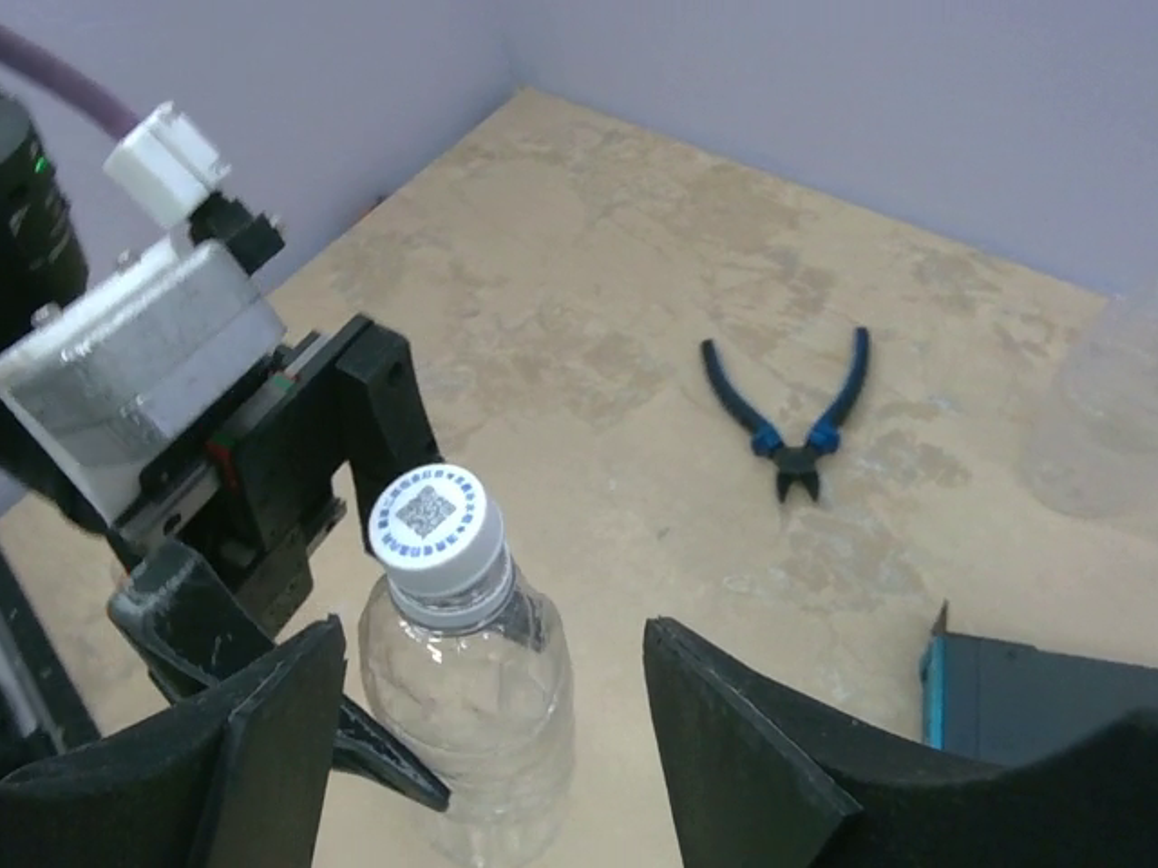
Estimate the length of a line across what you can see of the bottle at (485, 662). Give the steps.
Actual size ≈ 5.6 cm
Endpoints: (366, 689), (564, 645)
Apparent size = sqrt((564 - 366)^2 + (689 - 645)^2) = 203 px
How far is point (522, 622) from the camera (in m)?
0.201
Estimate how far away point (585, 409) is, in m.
0.604
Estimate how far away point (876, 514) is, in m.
0.498
